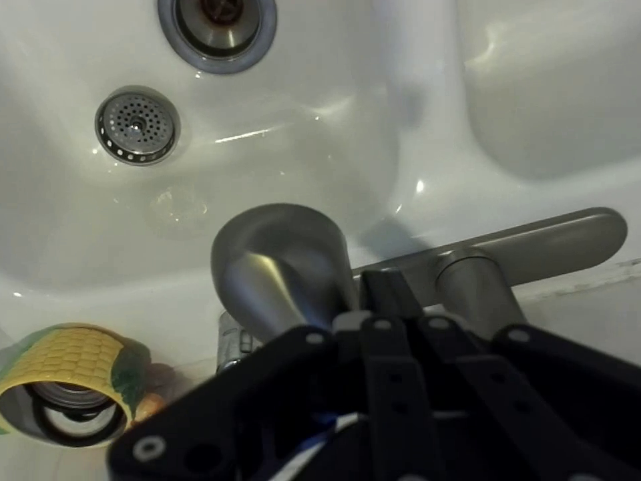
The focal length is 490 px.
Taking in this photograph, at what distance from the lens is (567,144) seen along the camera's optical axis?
1.422 feet

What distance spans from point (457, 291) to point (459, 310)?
0.017 metres

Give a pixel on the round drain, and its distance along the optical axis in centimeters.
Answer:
(218, 29), 48.9 centimeters

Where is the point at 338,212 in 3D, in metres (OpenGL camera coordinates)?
(0.016, 0.025, -0.443)

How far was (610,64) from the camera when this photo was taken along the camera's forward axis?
1.623 ft

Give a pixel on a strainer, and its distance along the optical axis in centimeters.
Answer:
(137, 127), 52.0 centimeters

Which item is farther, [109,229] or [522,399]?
[109,229]

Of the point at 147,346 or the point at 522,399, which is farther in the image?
the point at 147,346

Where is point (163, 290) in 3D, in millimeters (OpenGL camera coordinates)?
(-137, -43, -421)

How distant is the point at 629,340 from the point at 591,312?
0.116ft

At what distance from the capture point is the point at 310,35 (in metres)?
0.496

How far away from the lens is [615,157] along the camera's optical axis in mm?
410

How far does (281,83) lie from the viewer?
1.720 feet

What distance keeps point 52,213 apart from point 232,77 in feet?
0.756

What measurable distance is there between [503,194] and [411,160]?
0.077 metres

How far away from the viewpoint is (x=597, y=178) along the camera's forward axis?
402 mm

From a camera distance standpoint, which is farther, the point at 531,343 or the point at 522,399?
the point at 531,343

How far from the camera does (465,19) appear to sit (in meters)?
0.502

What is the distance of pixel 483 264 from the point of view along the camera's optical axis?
391 millimetres

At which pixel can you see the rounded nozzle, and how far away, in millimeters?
(281, 261), 172 millimeters
